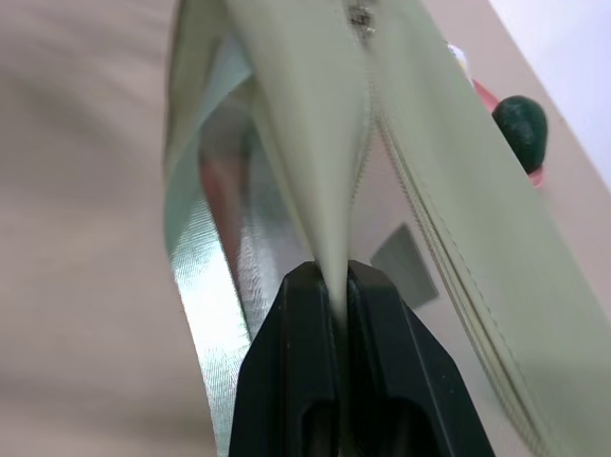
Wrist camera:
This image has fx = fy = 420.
1. Which is further off, the spot at pixel column 373, row 277 or the spot at pixel column 541, row 116?
Looks like the spot at pixel column 541, row 116.
2. Let me know the depth of the spot at pixel column 290, row 361.
Approximately 63mm.
3. Estimate how far from the lens the spot at pixel column 325, row 192 is.
Roughly 85mm.
4. Say the depth of the spot at pixel column 304, row 200.
Estimated at 88mm.
5. what is distance of the spot at pixel column 558, row 99 to the camera
Roughly 630mm from the viewpoint.
6. From this vantage point, how far off is the spot at pixel column 389, row 363?
63mm or so.
7. How far is the spot at pixel column 304, row 200 to the spot at pixel column 373, row 277?
Looks like 22mm.
